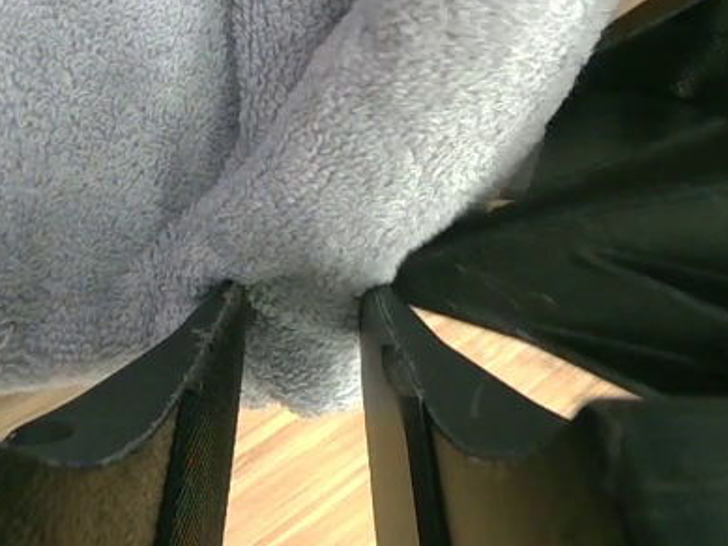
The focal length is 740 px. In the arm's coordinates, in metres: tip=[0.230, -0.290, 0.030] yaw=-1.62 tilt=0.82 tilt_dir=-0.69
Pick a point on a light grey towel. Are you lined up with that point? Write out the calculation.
Light grey towel: pixel (135, 32)
Spot straight below the gripper: (305, 295)
Error right in the image ≈ -0.024 m
Error up in the image ≈ 0.052 m
Image right, in the arm's axes = (cos(yaw), sin(yaw)) = (cos(-1.62), sin(-1.62)) = (-0.049, -0.999)
Image up, in the arm's axes = (-sin(yaw), cos(yaw)) = (0.999, -0.049)
Move = error right × image right + error up × image up = -0.024 × (-0.049, -0.999) + 0.052 × (0.999, -0.049) = (0.053, 0.021) m
Goal = tip + move = (0.230, -0.290) + (0.053, 0.021) = (0.283, -0.269) m
Length of the move = √(0.053² + 0.021²) = 0.057 m
Lined up (within 0.02 m)? 0.057 ≥ 0.02, so no
